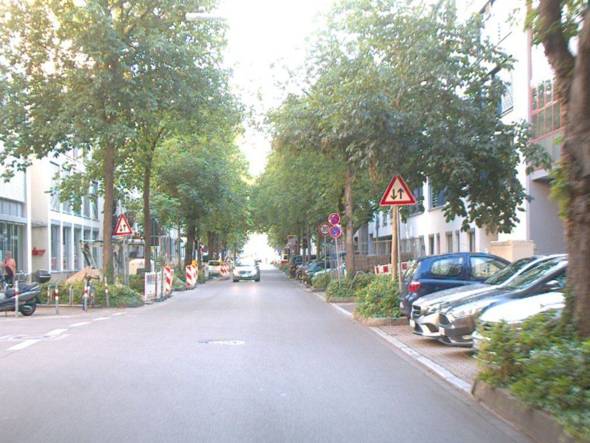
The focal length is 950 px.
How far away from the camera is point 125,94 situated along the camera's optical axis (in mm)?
29020

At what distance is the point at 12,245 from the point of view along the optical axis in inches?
1693

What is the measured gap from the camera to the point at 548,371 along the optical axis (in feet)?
28.7

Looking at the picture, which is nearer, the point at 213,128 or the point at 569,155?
the point at 569,155

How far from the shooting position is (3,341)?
56.6 ft

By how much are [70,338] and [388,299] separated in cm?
744

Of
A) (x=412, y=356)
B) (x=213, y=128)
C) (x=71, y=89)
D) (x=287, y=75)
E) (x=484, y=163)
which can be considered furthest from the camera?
(x=213, y=128)

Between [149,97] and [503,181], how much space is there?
1192 centimetres

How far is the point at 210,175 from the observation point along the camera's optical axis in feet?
188

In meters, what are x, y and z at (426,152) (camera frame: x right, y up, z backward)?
(2.90, 1.45, -21.03)

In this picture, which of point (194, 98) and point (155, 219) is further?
point (155, 219)

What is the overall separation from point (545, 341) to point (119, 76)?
2133cm

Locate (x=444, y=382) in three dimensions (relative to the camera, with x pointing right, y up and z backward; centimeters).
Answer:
(188, -193, -1188)

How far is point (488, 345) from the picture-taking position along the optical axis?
33.4 ft

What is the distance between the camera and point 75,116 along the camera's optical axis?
96.6 feet

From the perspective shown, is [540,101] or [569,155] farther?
[540,101]

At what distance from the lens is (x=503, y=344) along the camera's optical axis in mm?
9993

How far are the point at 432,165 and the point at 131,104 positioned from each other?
1121cm

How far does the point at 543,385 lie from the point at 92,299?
23.8 metres

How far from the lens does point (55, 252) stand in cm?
5218

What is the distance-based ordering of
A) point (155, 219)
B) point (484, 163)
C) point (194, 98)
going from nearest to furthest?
point (484, 163) < point (194, 98) < point (155, 219)

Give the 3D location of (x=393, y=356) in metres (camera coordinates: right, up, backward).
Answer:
(1.55, -2.01, -14.83)

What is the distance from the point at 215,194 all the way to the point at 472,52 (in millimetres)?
36635
